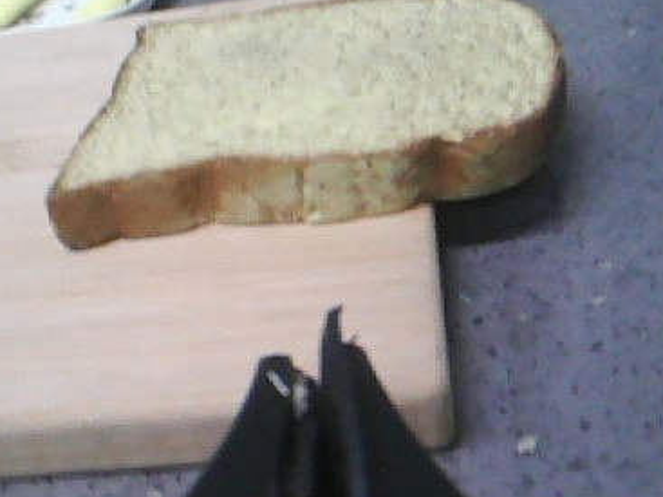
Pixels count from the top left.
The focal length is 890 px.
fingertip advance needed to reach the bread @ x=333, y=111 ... 15 cm
